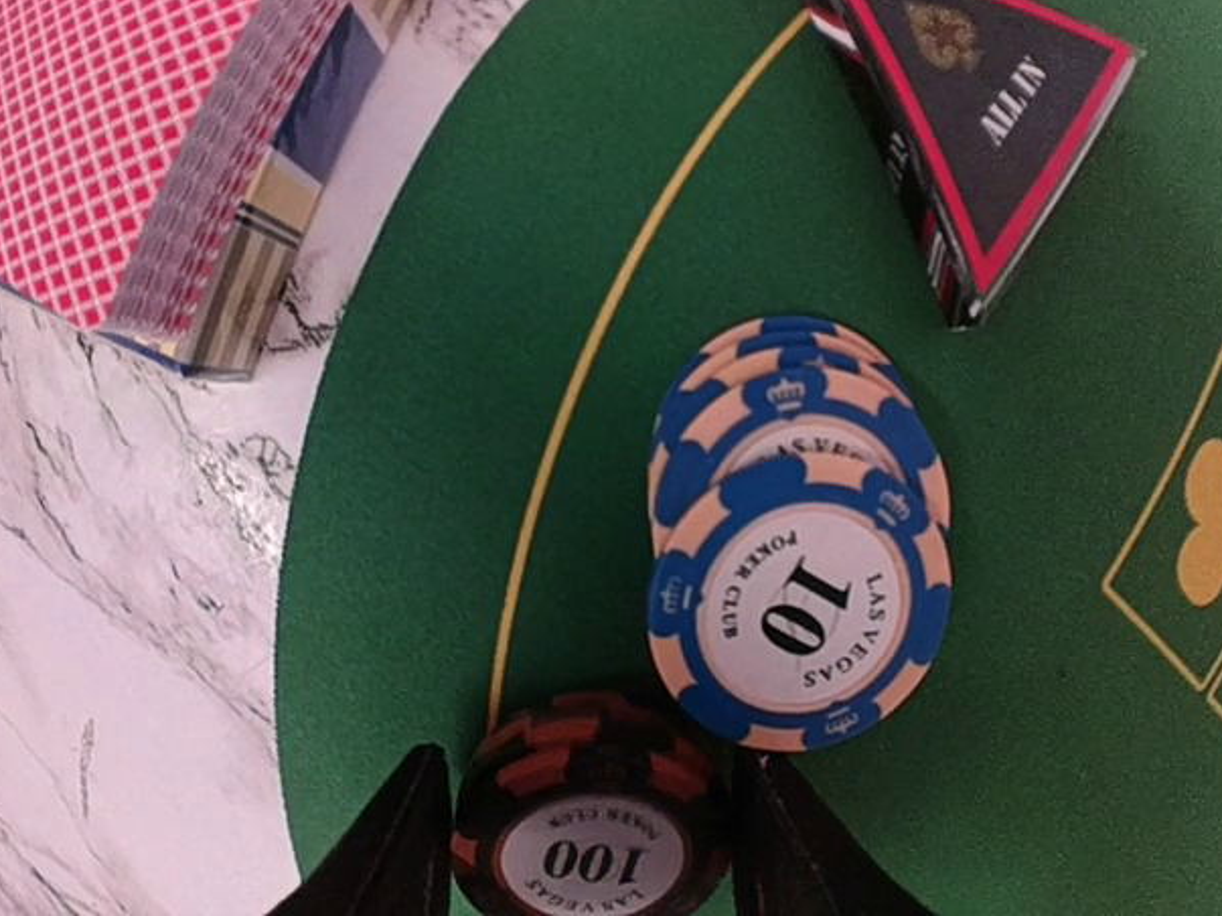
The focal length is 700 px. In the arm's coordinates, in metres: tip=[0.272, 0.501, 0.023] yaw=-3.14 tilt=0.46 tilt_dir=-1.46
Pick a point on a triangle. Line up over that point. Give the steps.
Triangle: at (967, 106)
Going straight down, the gripper lands at: (593, 779)
Offset right in the picture ~ 0.056 m
Offset up in the picture ~ 0.098 m
Picture right, in the arm's axes = (cos(yaw), sin(yaw)) = (cos(-3.14), sin(-3.14)) = (-1.000, -0.002)
Picture up, in the arm's axes = (-sin(yaw), cos(yaw)) = (0.002, -1.000)
Move = offset right * picture right + offset up * picture up = 0.056 * (-1.000, -0.002) + 0.098 * (0.002, -1.000) = (-0.056, -0.098) m
New position = tip + move = (0.272, 0.501) + (-0.056, -0.098) = (0.216, 0.403) m
Distance to move = sqrt((-0.056)**2 + (-0.098)**2) = 0.113 m
Lined up already (within 0.02 m)? 0.113 >= 0.02, so no
